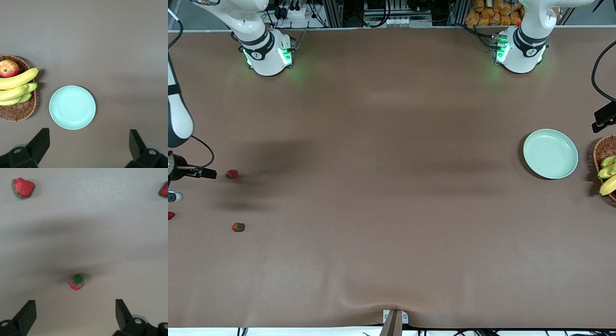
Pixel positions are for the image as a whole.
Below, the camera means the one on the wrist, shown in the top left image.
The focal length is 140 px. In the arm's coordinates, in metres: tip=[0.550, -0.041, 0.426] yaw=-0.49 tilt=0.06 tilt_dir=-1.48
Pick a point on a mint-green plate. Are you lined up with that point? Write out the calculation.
Mint-green plate: pixel (72, 107)
Going straight down, the gripper lands at: (93, 86)
Offset right in the picture ≈ -0.092 m
Offset up in the picture ≈ -0.090 m
Picture right, in the arm's axes = (cos(yaw), sin(yaw)) = (cos(-0.49), sin(-0.49)) = (0.882, -0.471)
Picture up, in the arm's axes = (-sin(yaw), cos(yaw)) = (0.471, 0.882)
Move = offset right · picture right + offset up · picture up = -0.092 · (0.882, -0.471) + (-0.090) · (0.471, 0.882) = (-0.124, -0.036) m
New position = tip + move = (0.550, -0.041) + (-0.124, -0.036) = (0.426, -0.077) m
Distance to move = √((-0.124)² + (-0.036)²) = 0.129 m
Lined up (within 0.02 m)? 0.129 ≥ 0.02, so no
